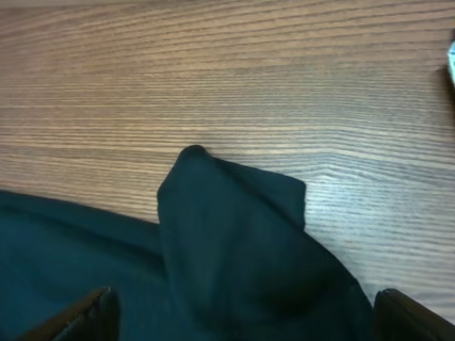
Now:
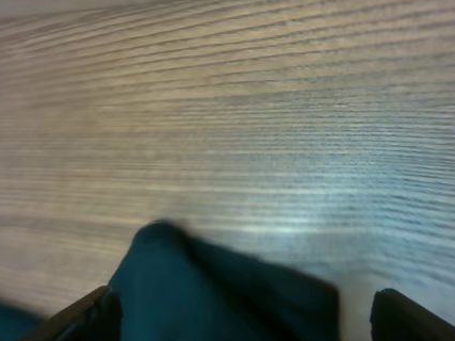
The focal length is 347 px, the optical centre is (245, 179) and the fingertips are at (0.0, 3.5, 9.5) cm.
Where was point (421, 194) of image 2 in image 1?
[355, 128]
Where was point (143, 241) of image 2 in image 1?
[185, 157]
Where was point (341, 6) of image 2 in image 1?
[311, 10]
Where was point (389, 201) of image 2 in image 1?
[336, 133]
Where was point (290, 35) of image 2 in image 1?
[277, 28]
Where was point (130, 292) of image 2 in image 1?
[178, 190]
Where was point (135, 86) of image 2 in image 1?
[170, 60]
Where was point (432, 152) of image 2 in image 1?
[362, 104]
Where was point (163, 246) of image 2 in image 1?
[199, 160]
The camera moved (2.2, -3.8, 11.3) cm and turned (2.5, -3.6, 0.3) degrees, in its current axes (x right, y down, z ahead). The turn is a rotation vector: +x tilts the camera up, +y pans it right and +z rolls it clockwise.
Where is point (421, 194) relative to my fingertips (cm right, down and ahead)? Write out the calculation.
Match in image 1: (355, 128)
Lens distortion: small
Corrected for the turn = (355, 128) rotated by (-2.5, 3.6, -0.3) degrees = (379, 142)
Shift in y = 142 - 194 = -52 px
Pixels from centre = 142 - 179 = -37 px
Depth = (focal length × move down - pixels from centre × move ahead) / shift = (347 × (-3.8) - (-37) × 11.3) / (-52) = (-1318.6 - (-418.1)) / (-52) = -900.5 / (-52) = 17.3 cm
Right of the camera = (x - centre x) × depth / focal length = (421 - 245) × 17.3 / 347 = 8.8 cm
Down from the camera = (y - centre y) × depth / focal length = (194 - 179) × 17.3 / 347 = 0.7 cm
From the fingertips = (right, down, depth) - fingertips = (8.8, 0.7, 17.3) - (0.0, 3.5, 9.5) = (8.8, -2.8, 7.8) cm
Between the fingers? no
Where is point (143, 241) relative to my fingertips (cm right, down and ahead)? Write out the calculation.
Match in image 1: (185, 157)
Lens distortion: small
Corrected for the turn = (185, 157) rotated by (-2.5, 3.6, -0.3) degrees = (207, 173)
Shift in y = 173 - 241 = -68 px
Pixels from centre = 173 - 179 = -6 px
Depth = (focal length × move down - pixels from centre × move ahead) / shift = (347 × (-3.8) - (-6) × 11.3) / (-68) = (-1318.6 - (-67.8)) / (-68) = -1250.8 / (-68) = 18.4 cm
Right of the camera = (x - centre x) × depth / focal length = (143 - 245) × 18.4 / 347 = -5.4 cm
Down from the camera = (y - centre y) × depth / focal length = (241 - 179) × 18.4 / 347 = 3.3 cm
From the fingertips = (right, down, depth) - fingertips = (-5.4, 3.3, 18.4) - (0.0, 3.5, 9.5) = (-5.4, -0.2, 8.9) cm
Between the fingers? no
